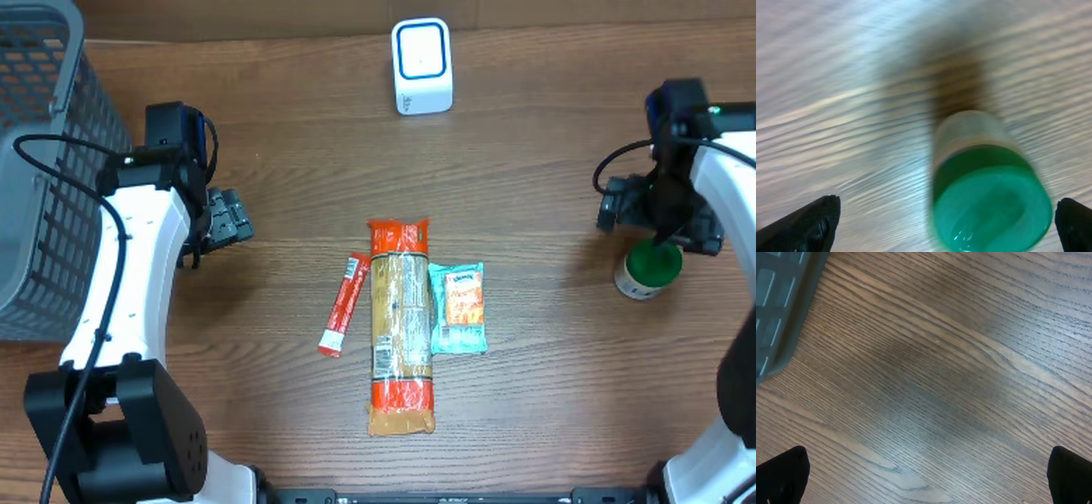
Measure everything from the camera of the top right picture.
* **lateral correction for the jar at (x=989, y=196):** Right
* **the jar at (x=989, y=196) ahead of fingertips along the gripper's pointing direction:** 0.9 centimetres
